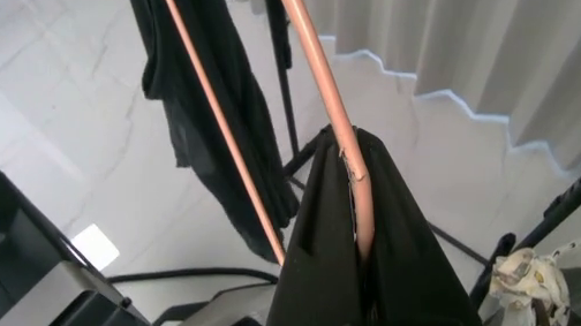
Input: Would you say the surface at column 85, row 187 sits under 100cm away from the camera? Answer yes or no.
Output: No.
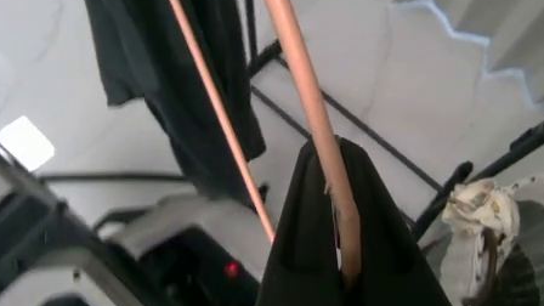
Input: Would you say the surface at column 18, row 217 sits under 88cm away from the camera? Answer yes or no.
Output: Yes.
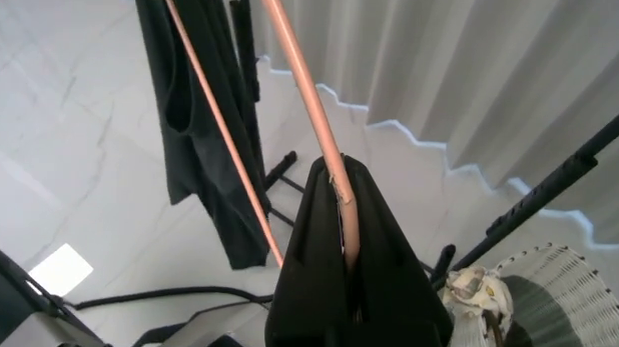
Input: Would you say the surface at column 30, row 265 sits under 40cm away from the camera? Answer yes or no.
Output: No.
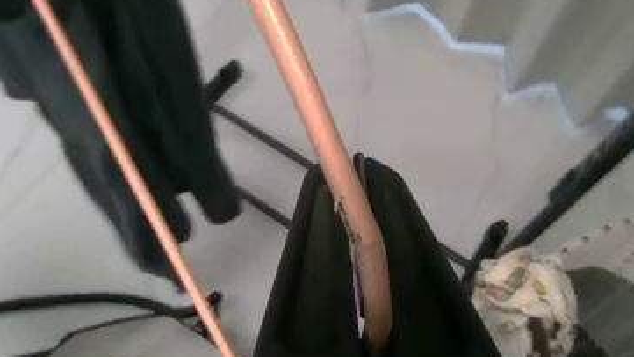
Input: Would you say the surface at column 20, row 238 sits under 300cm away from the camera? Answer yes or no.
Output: Yes.
